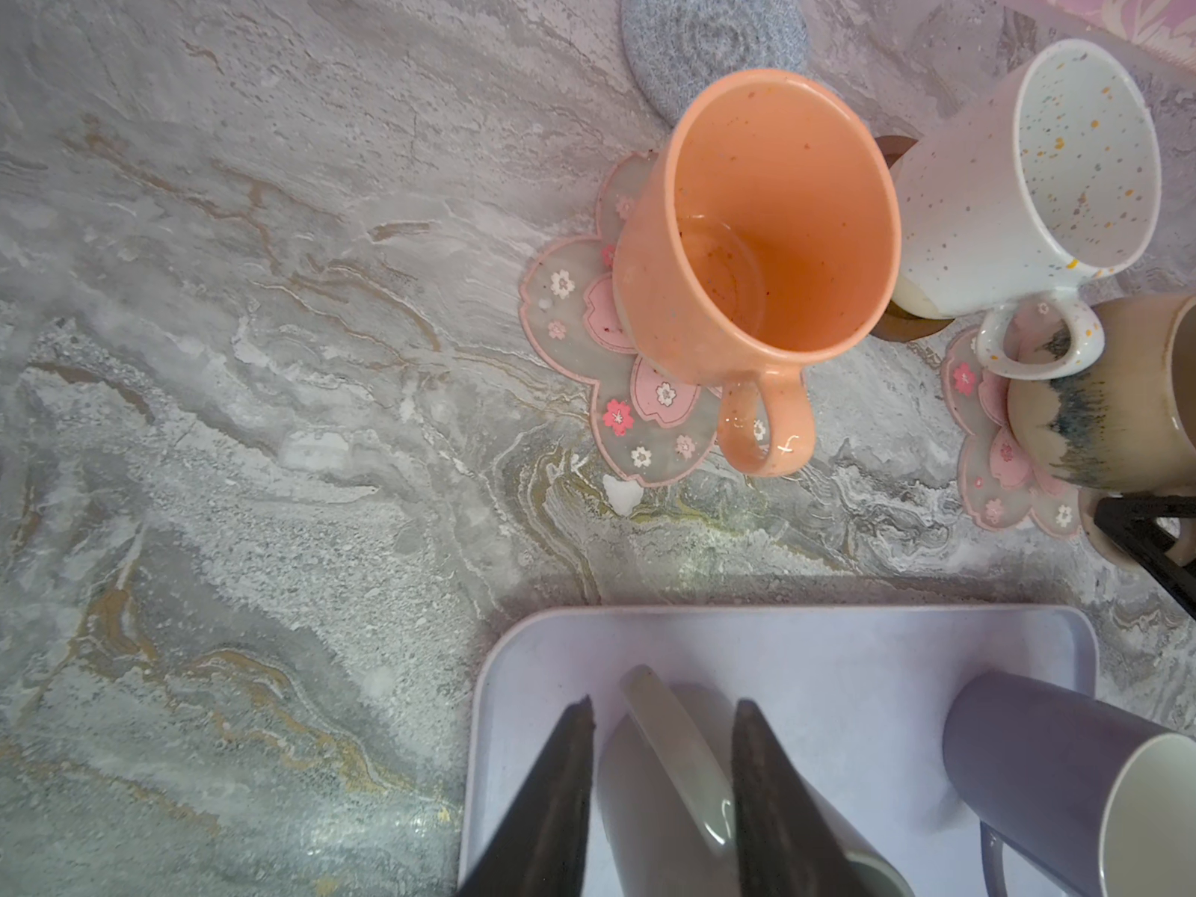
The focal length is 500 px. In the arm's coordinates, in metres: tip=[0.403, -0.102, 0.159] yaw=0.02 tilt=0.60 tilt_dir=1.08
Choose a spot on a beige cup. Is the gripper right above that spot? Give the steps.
Beige cup: pixel (1141, 397)
Going straight down, the gripper lands at: (555, 575)
Error right in the picture: about 0.262 m
Error up in the picture: about 0.077 m
Picture right, in the arm's axes = (cos(yaw), sin(yaw)) = (cos(0.02), sin(0.02)) = (1.000, 0.020)
Picture up, in the arm's axes = (-sin(yaw), cos(yaw)) = (-0.020, 1.000)
Move = error right * picture right + error up * picture up = 0.262 * (1.000, 0.020) + 0.077 * (-0.020, 1.000) = (0.260, 0.082) m
Goal = tip + move = (0.403, -0.102) + (0.260, 0.082) = (0.663, -0.020) m
Length of the move = sqrt(0.260^2 + 0.082^2) = 0.273 m
Lined up (within 0.02 m)? 0.273 >= 0.02, so no
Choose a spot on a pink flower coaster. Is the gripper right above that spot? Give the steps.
Pink flower coaster: pixel (993, 458)
Going straight down, the gripper lands at: (555, 575)
Error right in the picture: about 0.272 m
Error up in the picture: about 0.051 m
Picture right, in the arm's axes = (cos(yaw), sin(yaw)) = (cos(0.02), sin(0.02)) = (1.000, 0.020)
Picture up, in the arm's axes = (-sin(yaw), cos(yaw)) = (-0.020, 1.000)
Move = error right * picture right + error up * picture up = 0.272 * (1.000, 0.020) + 0.051 * (-0.020, 1.000) = (0.271, 0.056) m
Goal = tip + move = (0.403, -0.102) + (0.271, 0.056) = (0.674, -0.046) m
Length of the move = sqrt(0.271^2 + 0.056^2) = 0.277 m
Lined up (within 0.02 m)? 0.277 >= 0.02, so no
